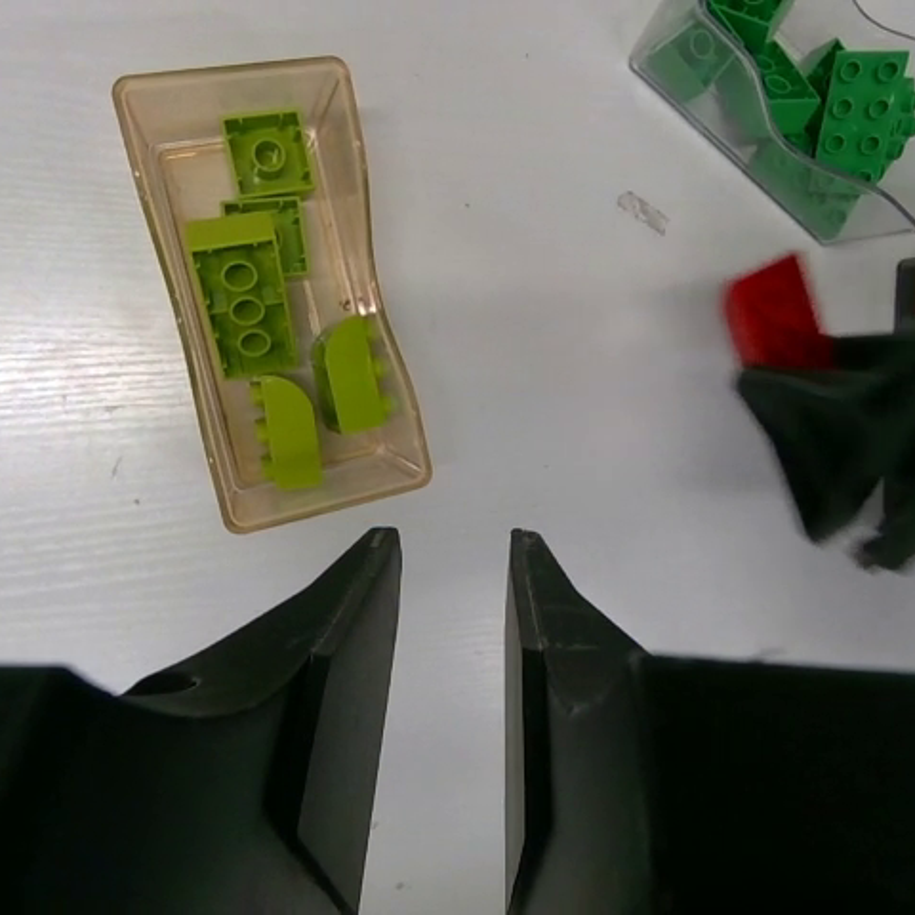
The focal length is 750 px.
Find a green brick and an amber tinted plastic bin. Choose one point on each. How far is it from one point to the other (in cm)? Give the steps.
Green brick: at (231, 248), depth ~ 27.5 cm
Amber tinted plastic bin: at (172, 113), depth ~ 27.4 cm
Difference across the image ~ 5.5 cm
Depth difference = 27.5 - 27.4 = 0.1 cm
Total distance = sqrt(difference across the image**2 + depth difference**2) = sqrt(5.5**2 + 0.1**2) = 5.5 cm
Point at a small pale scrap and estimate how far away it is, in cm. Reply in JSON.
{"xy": [639, 208], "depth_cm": 37.6}
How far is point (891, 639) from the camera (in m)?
0.47
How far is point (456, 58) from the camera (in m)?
0.34
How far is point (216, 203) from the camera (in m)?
0.32
